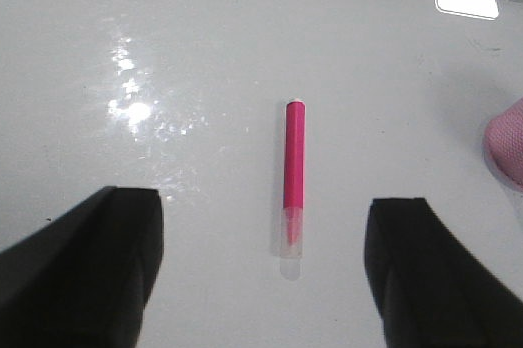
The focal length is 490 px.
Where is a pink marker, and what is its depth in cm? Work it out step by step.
Pixel: (294, 153)
Opposite edges: (291, 257), (296, 100)
Span in the image = √((296 - 291)² + (257 - 100)²) = 157 px
Physical span ≈ 12.6 cm
Distance from the camera = focal length × physical span / span in the image = 490 × 12.6 / 157 = 39.3 cm
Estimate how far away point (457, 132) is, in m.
0.450
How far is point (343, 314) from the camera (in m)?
0.348
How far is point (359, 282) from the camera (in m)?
0.361
